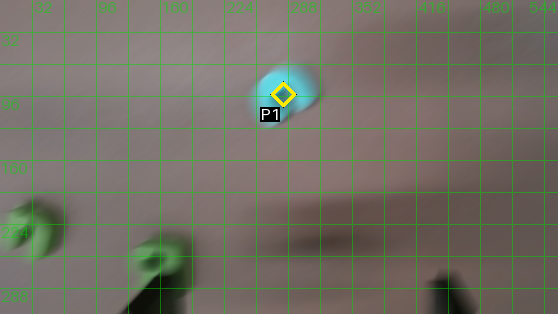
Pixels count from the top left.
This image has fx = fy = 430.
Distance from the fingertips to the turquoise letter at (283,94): 88 millimetres.
